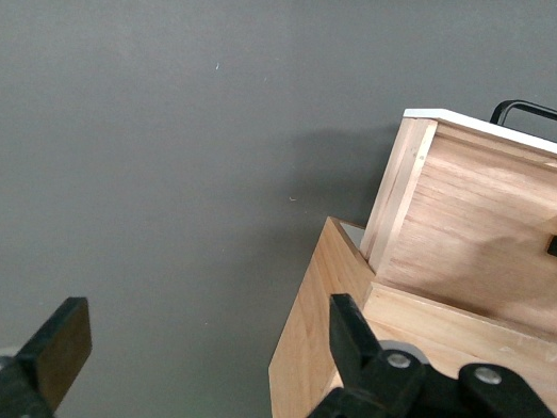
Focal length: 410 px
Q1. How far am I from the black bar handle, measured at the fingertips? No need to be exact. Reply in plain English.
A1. About 388 millimeters straight-line.

